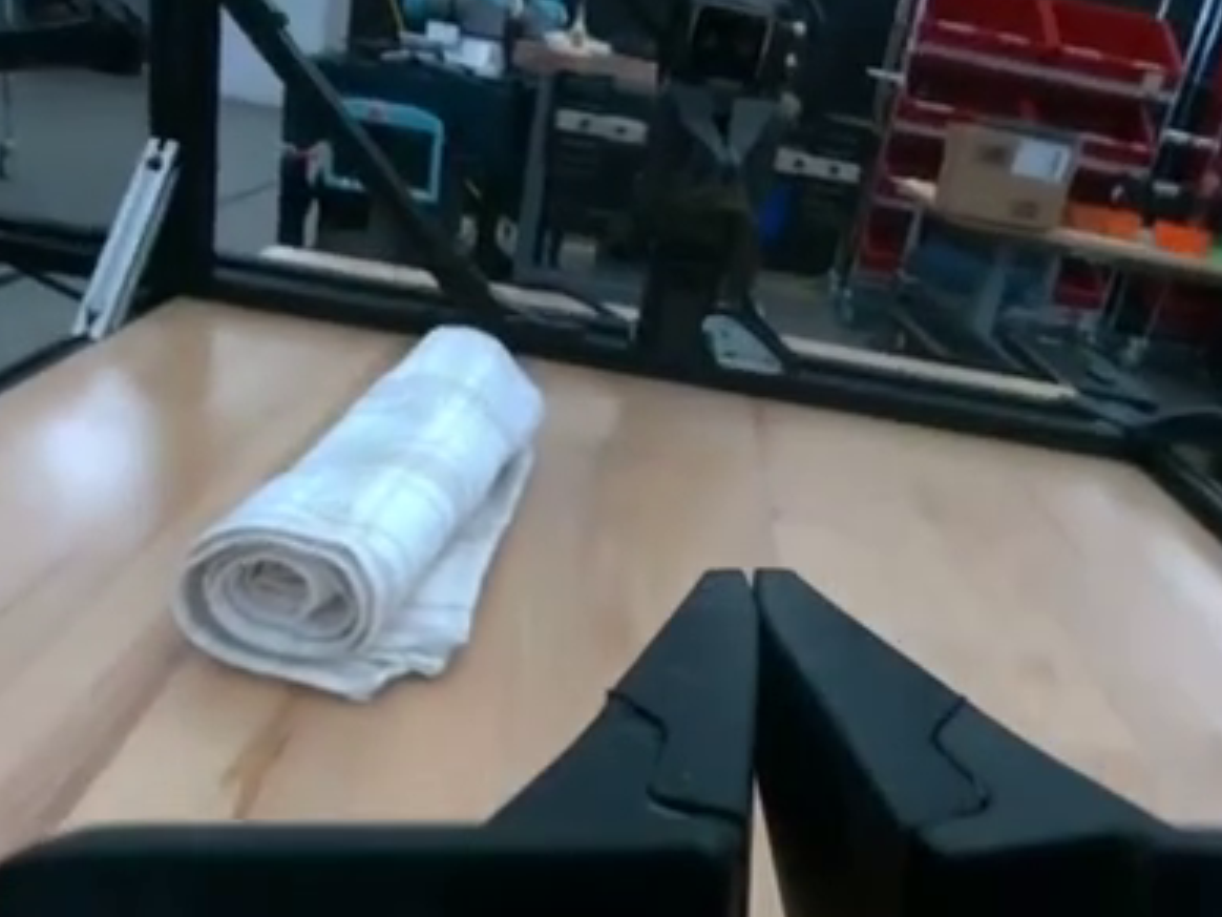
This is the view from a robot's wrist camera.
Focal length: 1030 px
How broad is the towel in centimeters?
9.8 centimetres

